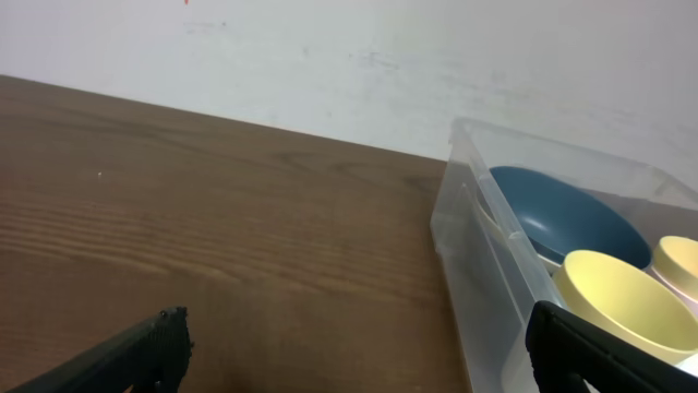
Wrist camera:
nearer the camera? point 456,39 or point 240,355 point 240,355
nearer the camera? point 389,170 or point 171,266 point 171,266
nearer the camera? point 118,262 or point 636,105 point 118,262
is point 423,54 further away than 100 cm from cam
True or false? false
